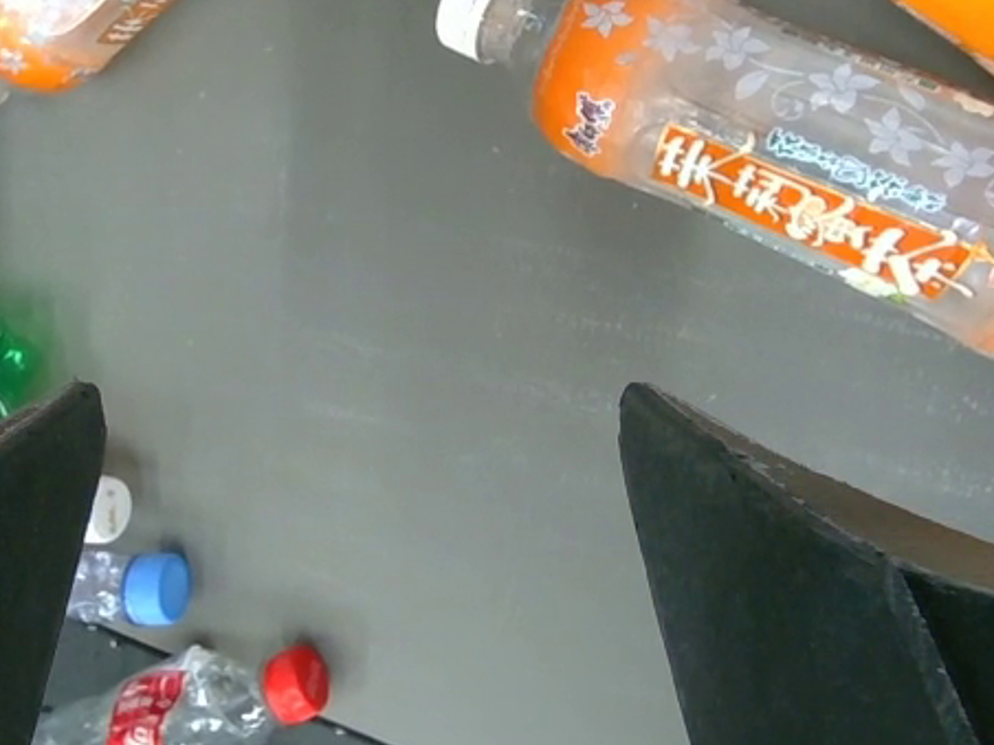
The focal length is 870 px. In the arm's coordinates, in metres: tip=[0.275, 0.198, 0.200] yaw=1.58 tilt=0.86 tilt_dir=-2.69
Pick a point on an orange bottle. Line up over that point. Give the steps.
Orange bottle: pixel (937, 198)
Where the gripper would land: (589, 287)
Offset right in the image ≈ 0.099 m
Offset up in the image ≈ 0.036 m
Image right, in the arm's axes = (cos(yaw), sin(yaw)) = (cos(1.58), sin(1.58)) = (-0.009, 1.000)
Image up, in the arm's axes = (-sin(yaw), cos(yaw)) = (-1.000, -0.009)
Move = offset right × image right + offset up × image up = 0.099 × (-0.009, 1.000) + 0.036 × (-1.000, -0.009) = (-0.037, 0.099) m
Goal = tip + move = (0.275, 0.198) + (-0.037, 0.099) = (0.238, 0.297) m
Length of the move = √((-0.037)² + 0.099²) = 0.106 m
Already lined up (within 0.02 m)? 0.106 ≥ 0.02, so no
